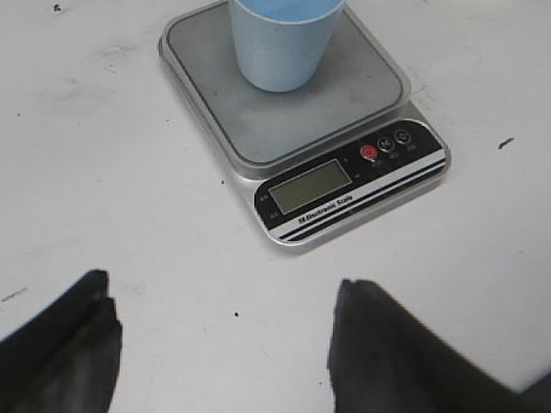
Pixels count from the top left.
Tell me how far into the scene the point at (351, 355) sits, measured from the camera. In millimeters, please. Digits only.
113
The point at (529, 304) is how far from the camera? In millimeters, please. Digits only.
401
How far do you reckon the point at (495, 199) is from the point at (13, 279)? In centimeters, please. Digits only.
33
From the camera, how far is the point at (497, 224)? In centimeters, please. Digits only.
42
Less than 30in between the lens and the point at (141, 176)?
yes
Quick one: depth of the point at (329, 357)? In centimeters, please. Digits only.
13
